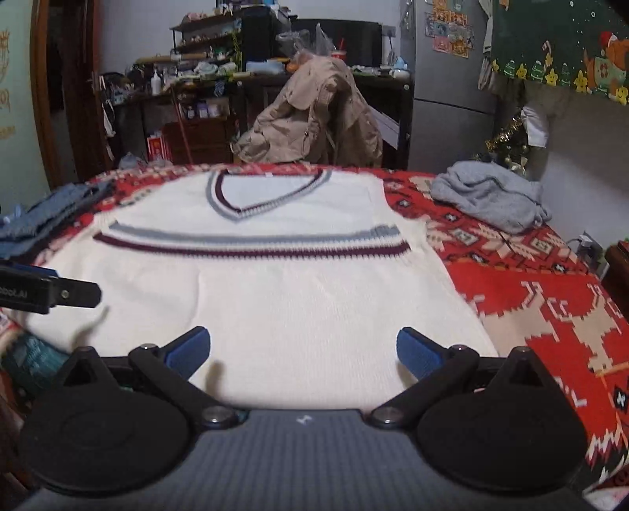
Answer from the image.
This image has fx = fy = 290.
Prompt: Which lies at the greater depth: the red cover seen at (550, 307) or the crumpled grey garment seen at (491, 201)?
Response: the crumpled grey garment

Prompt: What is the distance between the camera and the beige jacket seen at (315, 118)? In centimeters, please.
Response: 98.9 cm

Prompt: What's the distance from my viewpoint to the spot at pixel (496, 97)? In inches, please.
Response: 46.2 in

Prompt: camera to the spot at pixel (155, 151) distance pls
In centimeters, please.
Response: 196.0 cm

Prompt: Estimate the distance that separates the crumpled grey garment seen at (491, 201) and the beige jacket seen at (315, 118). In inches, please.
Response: 31.5 in

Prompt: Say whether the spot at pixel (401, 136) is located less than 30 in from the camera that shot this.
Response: no

